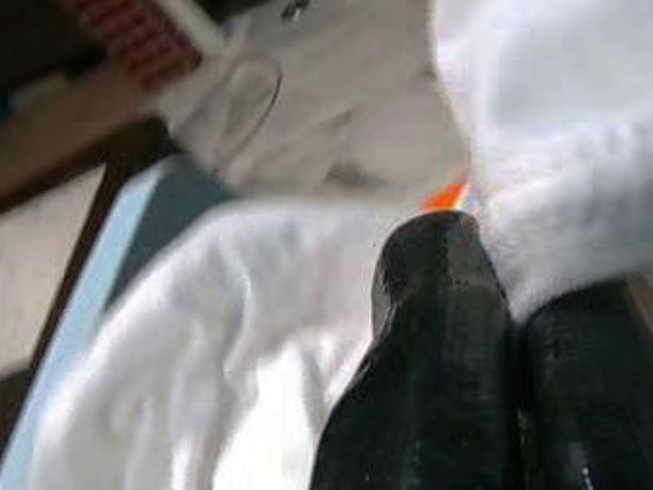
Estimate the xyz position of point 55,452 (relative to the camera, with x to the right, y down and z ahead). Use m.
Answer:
(-0.071, 0.055, 0.223)

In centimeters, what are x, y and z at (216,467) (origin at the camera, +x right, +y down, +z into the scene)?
(-2.8, 5.8, 21.2)

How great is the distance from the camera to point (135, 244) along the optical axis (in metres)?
0.370

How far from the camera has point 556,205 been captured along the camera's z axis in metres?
0.068

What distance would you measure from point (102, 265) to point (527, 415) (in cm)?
32.4

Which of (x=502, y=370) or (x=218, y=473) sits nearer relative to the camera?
(x=502, y=370)

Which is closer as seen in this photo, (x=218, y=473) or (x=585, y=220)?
(x=585, y=220)

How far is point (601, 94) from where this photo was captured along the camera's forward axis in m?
0.074

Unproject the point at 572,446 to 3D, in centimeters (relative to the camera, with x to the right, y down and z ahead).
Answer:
(1.9, 1.5, 5.9)

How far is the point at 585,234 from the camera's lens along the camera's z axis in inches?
2.64

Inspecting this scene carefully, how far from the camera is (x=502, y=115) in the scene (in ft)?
0.265

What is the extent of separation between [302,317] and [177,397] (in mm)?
40

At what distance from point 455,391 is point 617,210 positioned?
0.022 m

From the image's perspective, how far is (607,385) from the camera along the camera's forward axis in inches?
2.35

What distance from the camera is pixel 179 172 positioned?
0.420 metres

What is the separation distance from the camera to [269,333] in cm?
22.7

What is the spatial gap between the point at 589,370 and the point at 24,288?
0.859 m

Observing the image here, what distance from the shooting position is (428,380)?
0.203ft

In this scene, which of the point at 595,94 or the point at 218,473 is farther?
the point at 218,473

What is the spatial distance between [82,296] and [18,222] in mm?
646

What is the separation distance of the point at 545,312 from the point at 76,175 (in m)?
0.930
